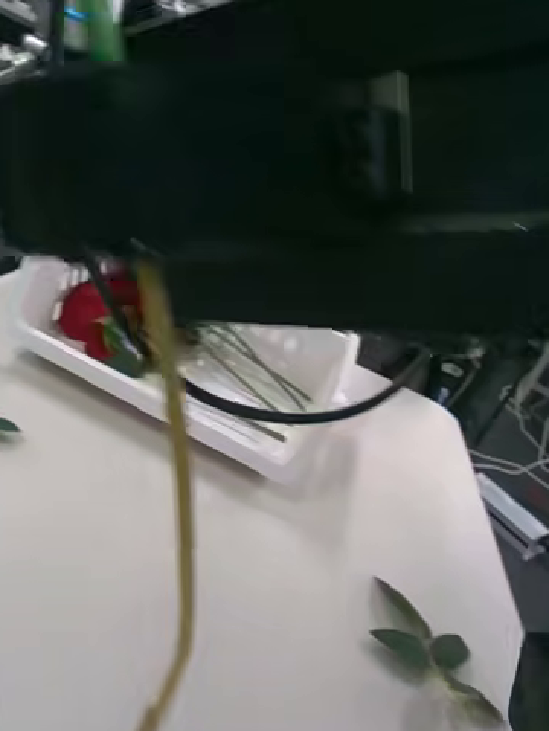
point-to-point distance pixel (153, 684)–the red flower near (98, 310) - 0.4 m.
pixel (513, 450) range from camera - 3.3 m.
pixel (519, 408) to pixel (77, 637) dist - 3.9 m.
shallower of the red flower near (98, 310) and pixel (519, 408) - The red flower near (98, 310).
